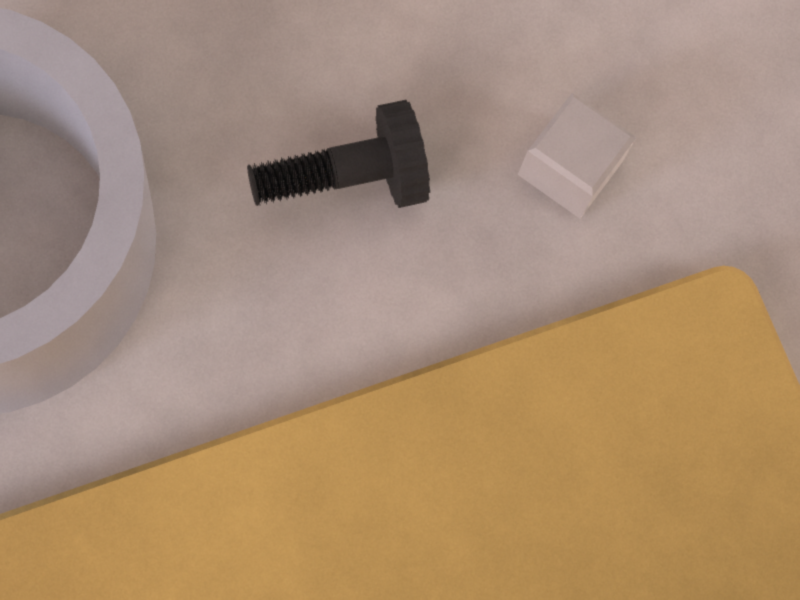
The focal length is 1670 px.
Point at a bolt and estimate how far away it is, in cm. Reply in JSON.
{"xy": [355, 163], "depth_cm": 45.3}
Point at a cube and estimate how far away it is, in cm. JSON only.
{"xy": [576, 155], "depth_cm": 45.7}
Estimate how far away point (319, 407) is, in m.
0.44
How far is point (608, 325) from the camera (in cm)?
45.4
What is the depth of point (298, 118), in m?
0.48
